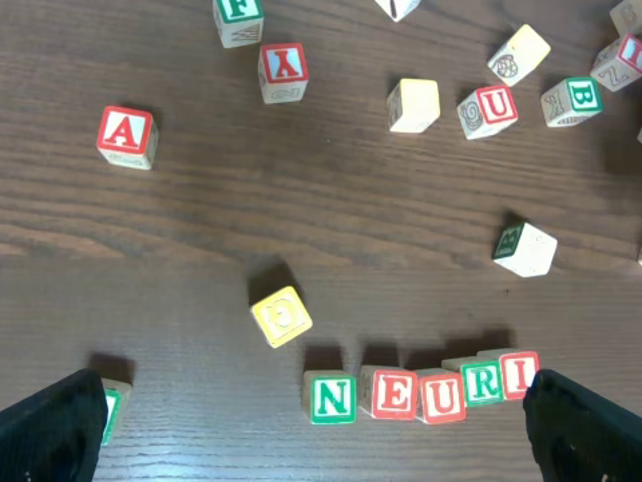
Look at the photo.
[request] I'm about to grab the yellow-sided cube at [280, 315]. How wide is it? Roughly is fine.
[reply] 3 cm
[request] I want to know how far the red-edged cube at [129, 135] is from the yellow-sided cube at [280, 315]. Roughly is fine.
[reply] 15 cm
